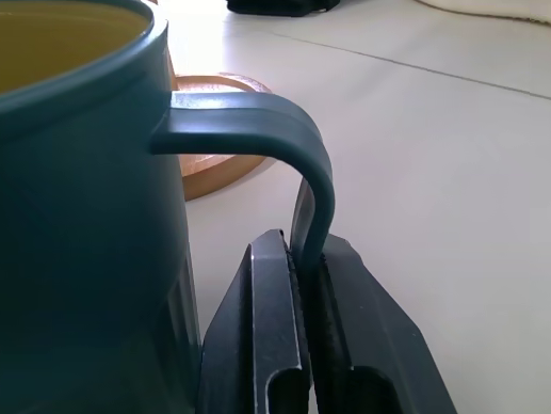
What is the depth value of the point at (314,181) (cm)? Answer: Roughly 6.6 centimetres.
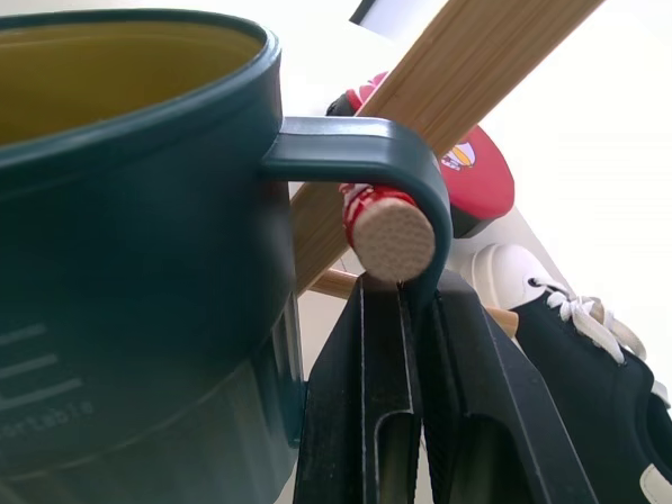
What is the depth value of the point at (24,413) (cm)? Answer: Roughly 6.1 centimetres.
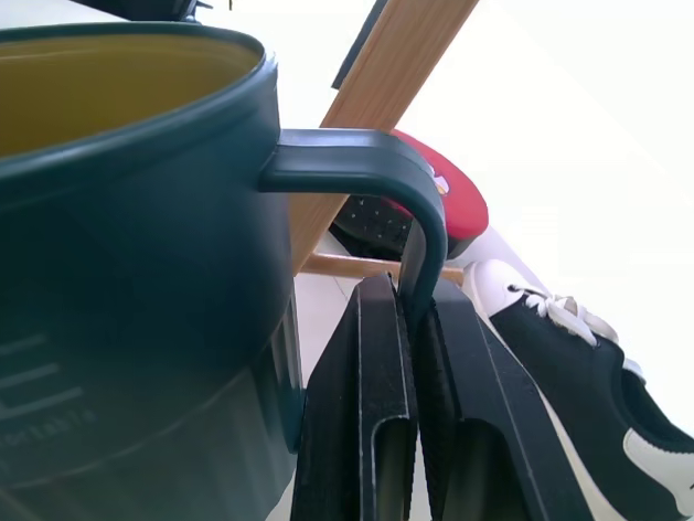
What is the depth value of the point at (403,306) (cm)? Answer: Roughly 7.7 centimetres.
